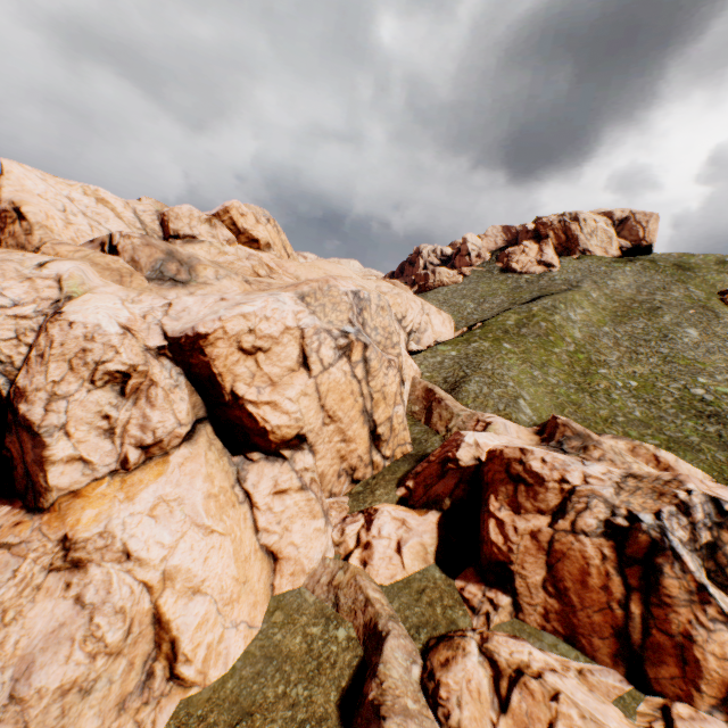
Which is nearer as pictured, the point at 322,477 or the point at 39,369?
the point at 39,369

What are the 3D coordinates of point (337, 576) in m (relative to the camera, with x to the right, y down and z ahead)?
(-1.46, 11.56, 19.83)

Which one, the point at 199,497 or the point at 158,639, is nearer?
the point at 158,639

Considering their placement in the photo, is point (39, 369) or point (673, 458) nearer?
point (39, 369)

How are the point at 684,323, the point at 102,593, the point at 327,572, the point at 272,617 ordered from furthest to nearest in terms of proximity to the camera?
the point at 684,323
the point at 327,572
the point at 272,617
the point at 102,593

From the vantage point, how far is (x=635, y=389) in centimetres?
4156

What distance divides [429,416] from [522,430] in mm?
8412

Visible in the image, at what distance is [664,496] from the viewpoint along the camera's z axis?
57.8 feet

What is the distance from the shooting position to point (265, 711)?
14.1 meters

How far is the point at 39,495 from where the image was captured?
17734 millimetres

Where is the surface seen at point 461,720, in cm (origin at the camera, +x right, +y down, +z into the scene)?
(354, 1299, 1326)

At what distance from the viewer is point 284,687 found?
14953 millimetres

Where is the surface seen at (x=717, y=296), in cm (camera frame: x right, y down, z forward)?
(6113, -1171, 6300)

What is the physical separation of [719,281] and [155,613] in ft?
312

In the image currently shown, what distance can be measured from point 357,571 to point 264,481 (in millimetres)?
7297

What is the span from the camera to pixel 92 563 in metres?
15.1

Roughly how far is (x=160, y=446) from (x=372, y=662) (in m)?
14.5

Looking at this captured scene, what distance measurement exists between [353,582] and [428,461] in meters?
11.2

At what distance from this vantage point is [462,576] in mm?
19875

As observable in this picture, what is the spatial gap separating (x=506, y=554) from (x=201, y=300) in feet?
81.4

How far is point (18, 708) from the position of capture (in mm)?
11859

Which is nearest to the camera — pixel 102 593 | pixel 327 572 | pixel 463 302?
pixel 102 593

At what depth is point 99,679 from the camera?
13.3m
